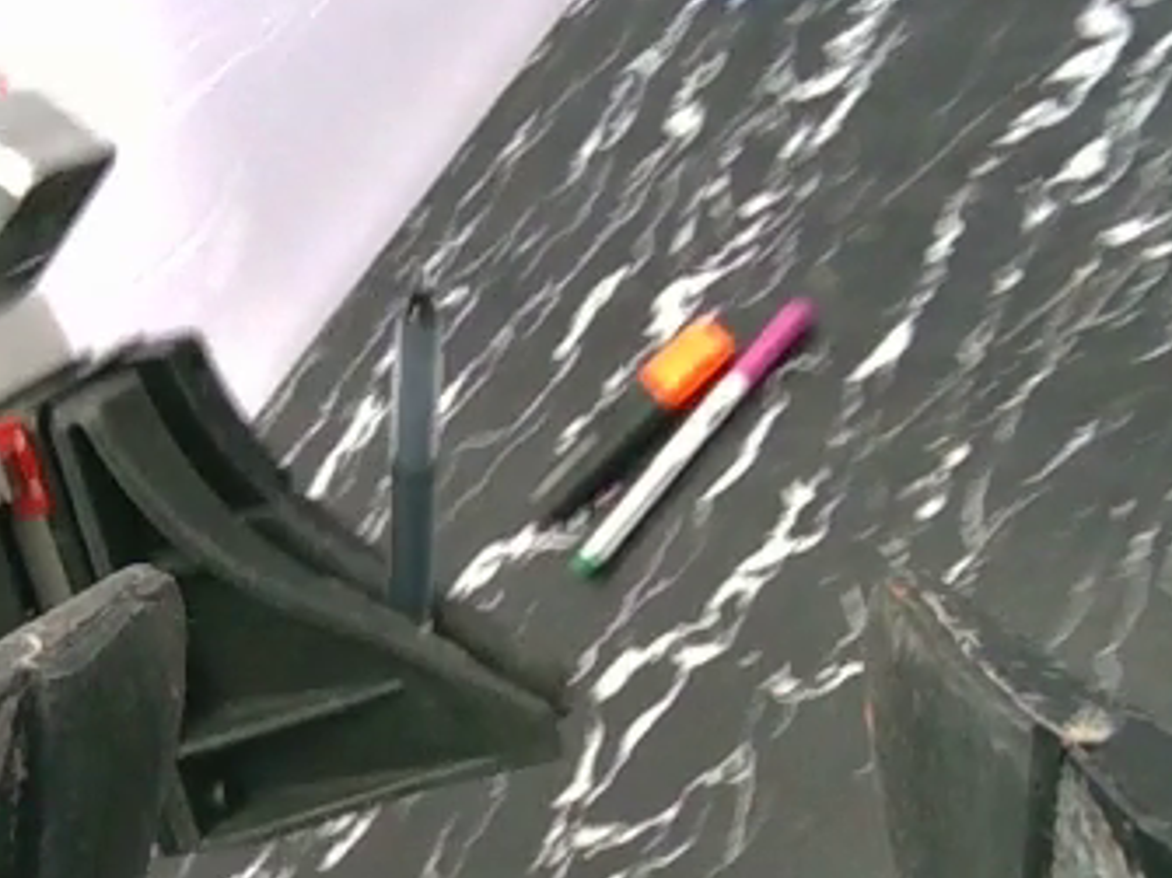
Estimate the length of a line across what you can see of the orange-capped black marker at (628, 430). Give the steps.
Physical size ≈ 10.8 cm
Edges: (549, 522), (718, 327)
Apparent size = √((718 - 549)² + (522 - 327)²) = 258 px
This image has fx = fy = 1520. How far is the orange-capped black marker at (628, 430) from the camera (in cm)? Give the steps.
Depth = focal length · physical size / apparent size = 1520 · 10.8 / 258 = 63.6 cm
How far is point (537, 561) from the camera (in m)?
0.631
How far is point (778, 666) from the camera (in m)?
0.526
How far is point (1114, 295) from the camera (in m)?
0.544
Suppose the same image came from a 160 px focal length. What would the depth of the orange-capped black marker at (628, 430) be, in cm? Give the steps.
Depth = focal length · physical size / apparent size = 160 · 10.8 / 258 = 6.7 cm
